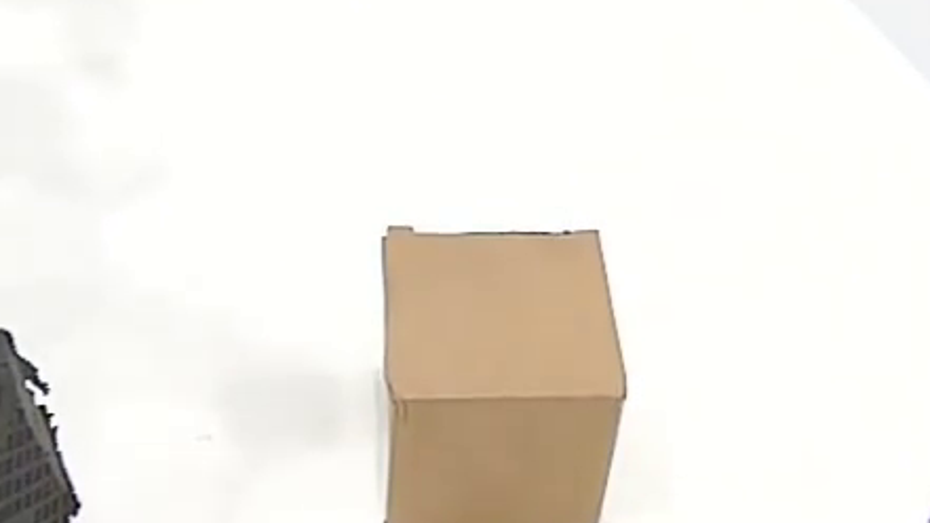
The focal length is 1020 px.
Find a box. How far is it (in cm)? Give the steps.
Location: (498, 327)
Edges: (385, 381), (624, 379)
Apparent size = sqrt((624 - 385)**2 + (381 - 379)**2) = 239 px
True size ~ 7.9 cm
Distance = focal length * true size / apparent size = 1020 * 7.9 / 239 = 33.7 cm
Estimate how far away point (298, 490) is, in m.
0.39
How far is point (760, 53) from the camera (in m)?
0.66
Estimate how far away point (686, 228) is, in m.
0.53
